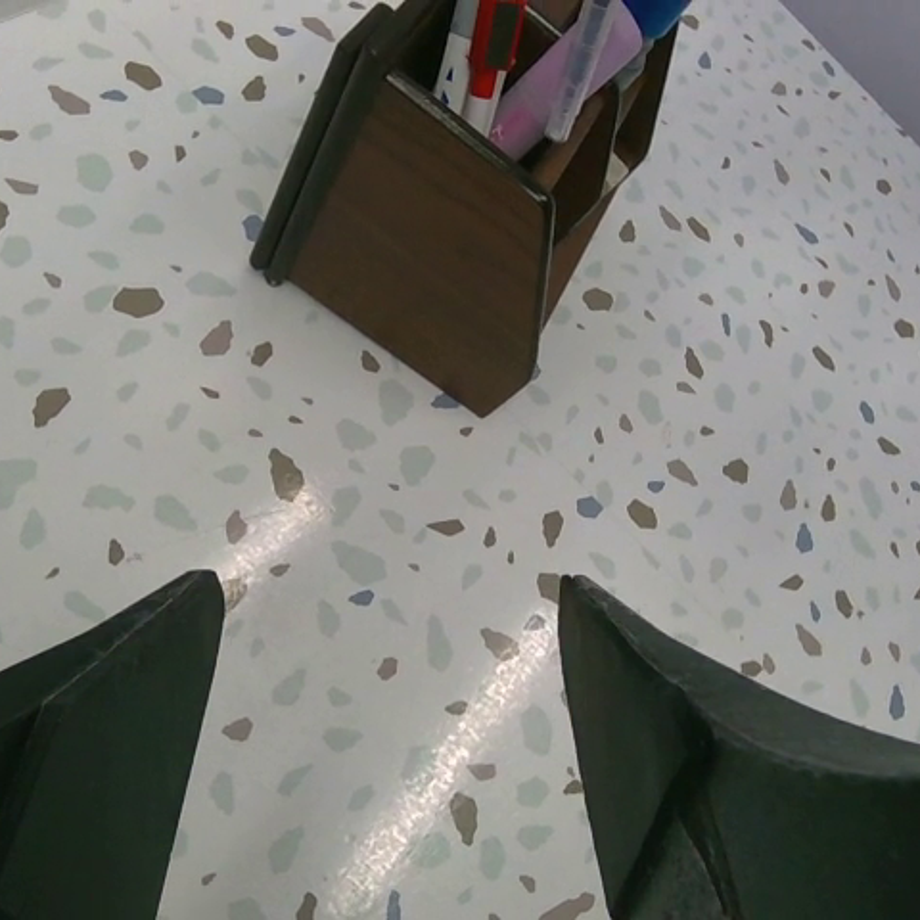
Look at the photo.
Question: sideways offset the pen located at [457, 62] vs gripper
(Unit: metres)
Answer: 0.020 m to the right

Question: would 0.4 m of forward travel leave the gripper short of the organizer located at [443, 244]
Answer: No

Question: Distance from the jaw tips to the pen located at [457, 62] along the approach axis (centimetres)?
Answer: 21.5 cm

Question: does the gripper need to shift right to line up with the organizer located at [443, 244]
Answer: Yes

